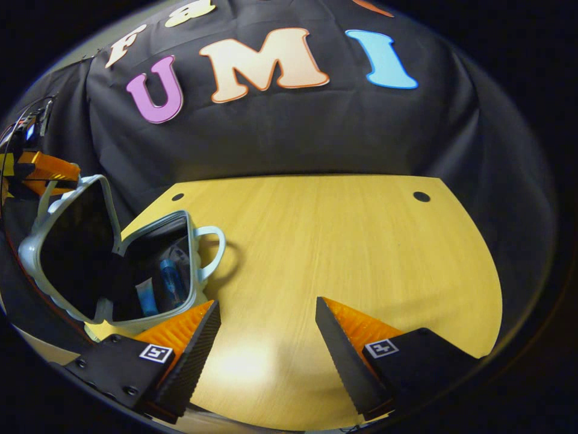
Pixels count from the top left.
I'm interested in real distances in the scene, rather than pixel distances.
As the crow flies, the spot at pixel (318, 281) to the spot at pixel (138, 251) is 45 centimetres.
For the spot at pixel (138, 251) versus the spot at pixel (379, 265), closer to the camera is the spot at pixel (379, 265).
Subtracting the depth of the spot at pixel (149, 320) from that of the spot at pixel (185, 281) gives 14 centimetres.
